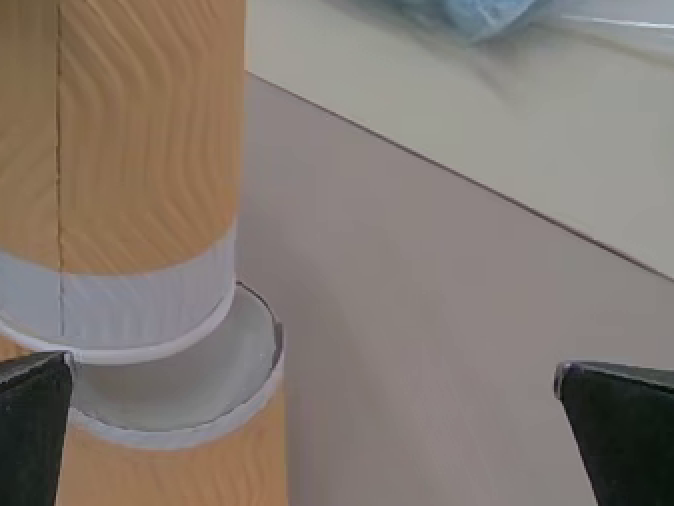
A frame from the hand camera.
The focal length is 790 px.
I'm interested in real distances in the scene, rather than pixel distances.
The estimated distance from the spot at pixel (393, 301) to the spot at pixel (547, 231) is 3 inches.
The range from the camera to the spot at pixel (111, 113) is 5 inches.
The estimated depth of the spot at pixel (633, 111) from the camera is 17 inches.
